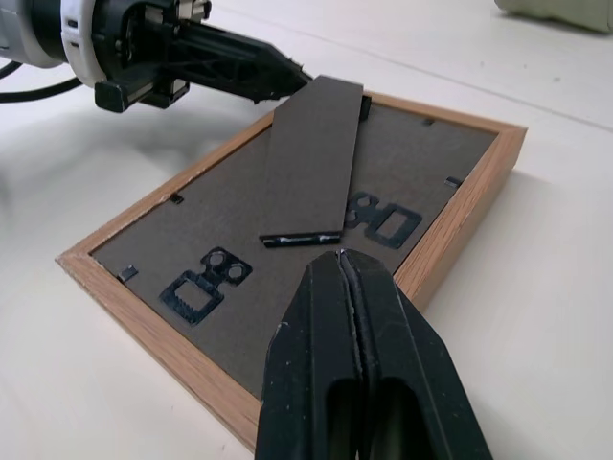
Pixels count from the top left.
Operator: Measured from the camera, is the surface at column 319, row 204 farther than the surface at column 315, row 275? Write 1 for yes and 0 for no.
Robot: 1
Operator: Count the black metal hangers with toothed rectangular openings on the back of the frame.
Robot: Two
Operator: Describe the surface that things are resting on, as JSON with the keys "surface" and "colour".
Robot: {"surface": "smooth, flat tabletop", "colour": "white"}
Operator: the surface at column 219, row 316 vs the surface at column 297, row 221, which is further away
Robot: The surface at column 297, row 221, it's more distant.
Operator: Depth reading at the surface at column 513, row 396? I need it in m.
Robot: Estimated at 0.122 m.
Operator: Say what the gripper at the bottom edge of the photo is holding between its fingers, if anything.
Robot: Nothing; its fingers are closed
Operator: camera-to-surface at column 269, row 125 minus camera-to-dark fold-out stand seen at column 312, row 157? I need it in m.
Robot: It's 0.034 m farther away.
